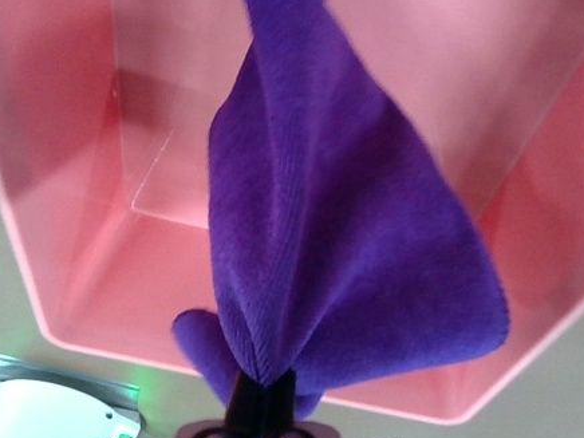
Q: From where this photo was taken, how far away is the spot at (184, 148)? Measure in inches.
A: 12.0
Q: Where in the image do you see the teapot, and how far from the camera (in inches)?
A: not in view
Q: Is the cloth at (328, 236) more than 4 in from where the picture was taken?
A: yep
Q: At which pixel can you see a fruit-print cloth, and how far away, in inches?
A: not visible
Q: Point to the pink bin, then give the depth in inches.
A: (7, 91), 7.4 in
